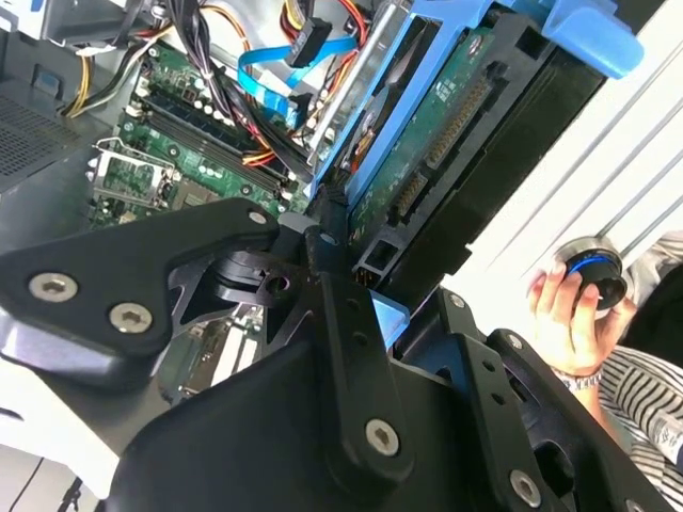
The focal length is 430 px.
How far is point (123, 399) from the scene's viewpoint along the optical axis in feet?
0.21

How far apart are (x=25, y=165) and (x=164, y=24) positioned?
147 mm

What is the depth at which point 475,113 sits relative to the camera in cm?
10.2

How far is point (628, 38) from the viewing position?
0.09 metres

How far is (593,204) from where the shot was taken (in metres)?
0.43

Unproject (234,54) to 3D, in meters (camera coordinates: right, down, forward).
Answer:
(-0.089, -0.170, 0.358)

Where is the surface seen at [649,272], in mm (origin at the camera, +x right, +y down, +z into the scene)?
(530, 32, 716)

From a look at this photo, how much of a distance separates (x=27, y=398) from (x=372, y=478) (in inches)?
2.08

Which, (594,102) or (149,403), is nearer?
(149,403)

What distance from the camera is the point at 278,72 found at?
0.37 metres

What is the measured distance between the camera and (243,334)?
50.2 cm

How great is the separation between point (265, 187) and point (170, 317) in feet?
1.13

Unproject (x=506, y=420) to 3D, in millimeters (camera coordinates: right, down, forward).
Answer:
(31, 31, 78)

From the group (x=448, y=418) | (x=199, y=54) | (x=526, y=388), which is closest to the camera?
(x=448, y=418)

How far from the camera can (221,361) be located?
45.8 cm

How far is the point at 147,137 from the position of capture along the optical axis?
38.6cm

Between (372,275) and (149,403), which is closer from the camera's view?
(149,403)

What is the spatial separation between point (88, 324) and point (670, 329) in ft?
2.90

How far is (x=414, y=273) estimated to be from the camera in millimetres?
122

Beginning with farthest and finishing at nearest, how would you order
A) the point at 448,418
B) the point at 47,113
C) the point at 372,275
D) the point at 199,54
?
the point at 47,113, the point at 199,54, the point at 372,275, the point at 448,418

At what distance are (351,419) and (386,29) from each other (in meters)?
0.21

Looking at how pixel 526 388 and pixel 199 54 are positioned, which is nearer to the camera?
pixel 526 388
